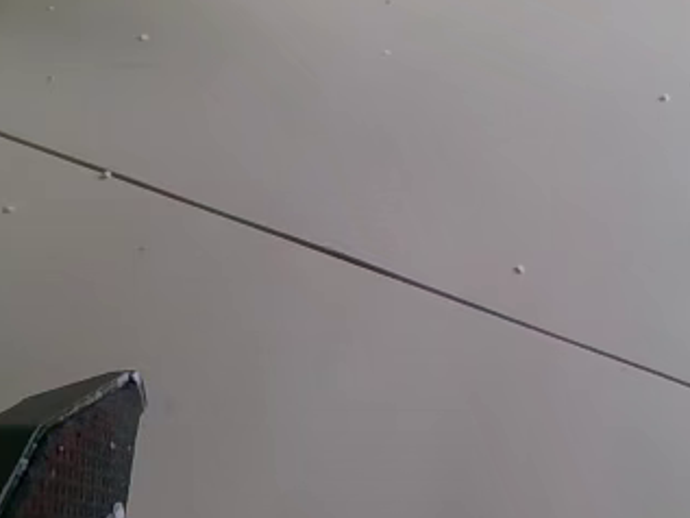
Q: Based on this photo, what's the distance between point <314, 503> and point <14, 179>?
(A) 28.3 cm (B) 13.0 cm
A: (B)
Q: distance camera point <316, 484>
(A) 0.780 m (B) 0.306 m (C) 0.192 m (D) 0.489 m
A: (C)
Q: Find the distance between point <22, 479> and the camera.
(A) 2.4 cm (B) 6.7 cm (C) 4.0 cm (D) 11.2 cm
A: (B)
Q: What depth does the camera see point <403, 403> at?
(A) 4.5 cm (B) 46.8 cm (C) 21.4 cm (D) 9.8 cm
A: (C)
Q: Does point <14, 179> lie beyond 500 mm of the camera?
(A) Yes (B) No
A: (B)
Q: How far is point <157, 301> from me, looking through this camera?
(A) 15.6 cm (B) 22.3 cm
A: (B)
